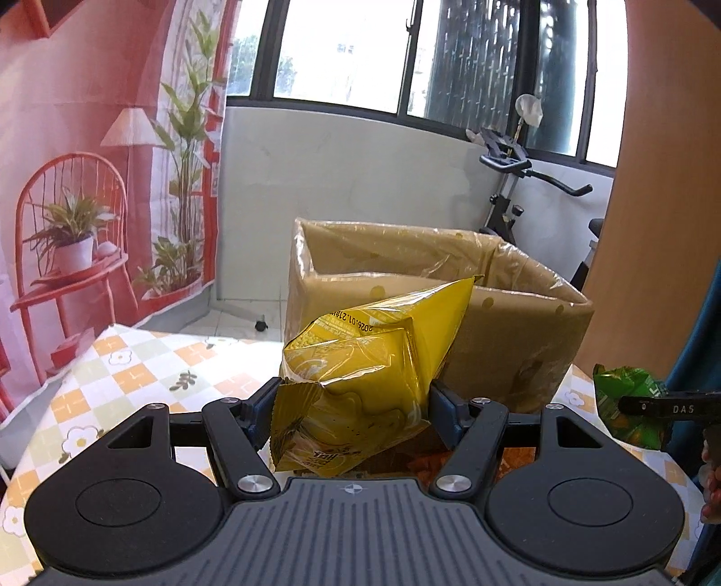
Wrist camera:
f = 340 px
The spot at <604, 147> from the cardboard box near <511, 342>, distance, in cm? approx 147.7cm
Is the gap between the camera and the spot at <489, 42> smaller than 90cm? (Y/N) N
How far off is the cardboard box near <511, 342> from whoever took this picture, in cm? The depth is 26.8cm.
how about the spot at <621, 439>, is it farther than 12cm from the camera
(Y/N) Y
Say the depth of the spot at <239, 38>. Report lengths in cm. The spot at <239, 38> sits about 123.3cm away.
